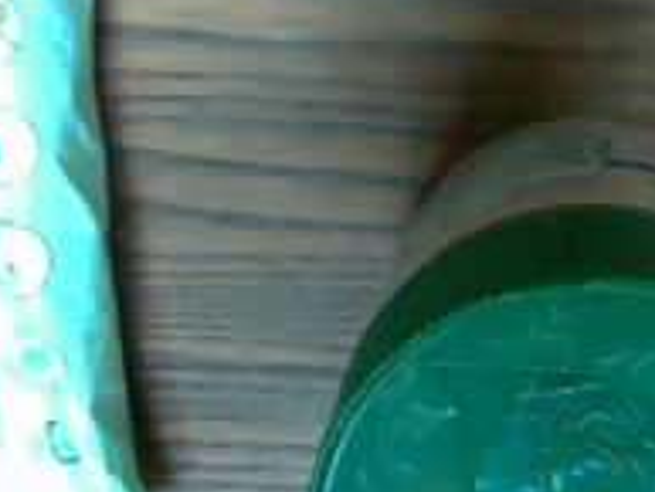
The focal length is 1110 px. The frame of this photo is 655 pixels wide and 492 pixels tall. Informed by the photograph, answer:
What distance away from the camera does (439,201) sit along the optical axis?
16.6 centimetres

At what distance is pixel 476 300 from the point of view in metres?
0.109

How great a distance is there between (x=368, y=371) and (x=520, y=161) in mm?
56

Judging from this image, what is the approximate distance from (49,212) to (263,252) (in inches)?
1.45

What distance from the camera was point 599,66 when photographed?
18.5 cm

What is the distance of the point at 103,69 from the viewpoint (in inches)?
7.98

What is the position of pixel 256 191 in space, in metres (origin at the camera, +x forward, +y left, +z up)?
(0.204, 0.011, 0.010)

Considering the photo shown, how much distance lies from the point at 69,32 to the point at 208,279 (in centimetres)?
5.1

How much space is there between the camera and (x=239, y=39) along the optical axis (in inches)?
7.72

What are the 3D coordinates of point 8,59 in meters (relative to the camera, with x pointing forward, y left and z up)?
(0.182, 0.047, 0.029)

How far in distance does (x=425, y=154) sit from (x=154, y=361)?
2.55 inches

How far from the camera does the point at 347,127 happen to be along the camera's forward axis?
0.647 ft

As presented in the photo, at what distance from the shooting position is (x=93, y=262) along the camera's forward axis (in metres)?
0.198

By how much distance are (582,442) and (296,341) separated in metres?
0.108

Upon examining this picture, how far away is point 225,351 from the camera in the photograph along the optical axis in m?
0.215

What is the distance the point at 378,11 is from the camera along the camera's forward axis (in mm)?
190

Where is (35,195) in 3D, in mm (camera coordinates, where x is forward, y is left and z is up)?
(190, 44, 8)

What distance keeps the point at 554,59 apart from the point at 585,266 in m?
0.085
